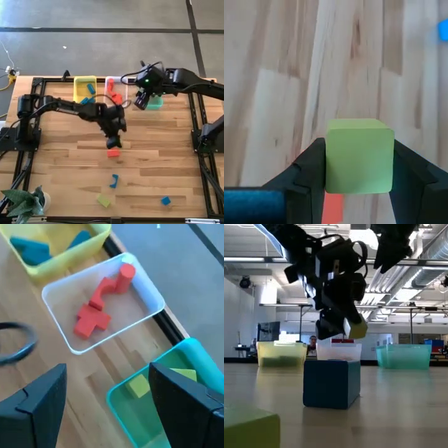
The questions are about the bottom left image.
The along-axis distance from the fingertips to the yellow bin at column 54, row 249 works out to 0.37 metres.
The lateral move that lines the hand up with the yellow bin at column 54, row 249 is 0.09 metres left.
